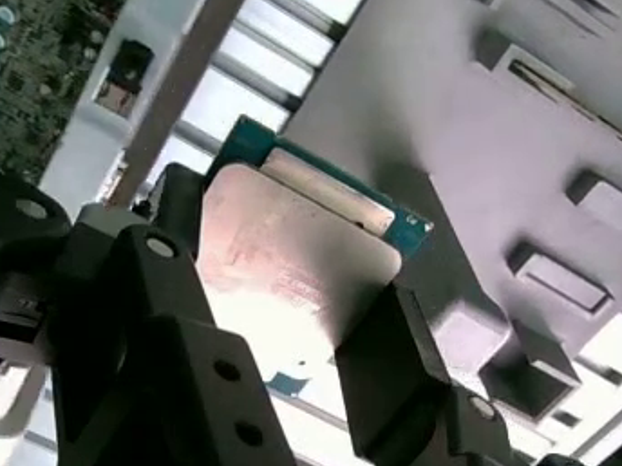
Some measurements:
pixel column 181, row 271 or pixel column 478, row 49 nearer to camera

Pixel column 181, row 271

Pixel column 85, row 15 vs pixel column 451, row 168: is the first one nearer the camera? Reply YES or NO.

YES

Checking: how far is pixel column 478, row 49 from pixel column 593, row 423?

25.7 centimeters

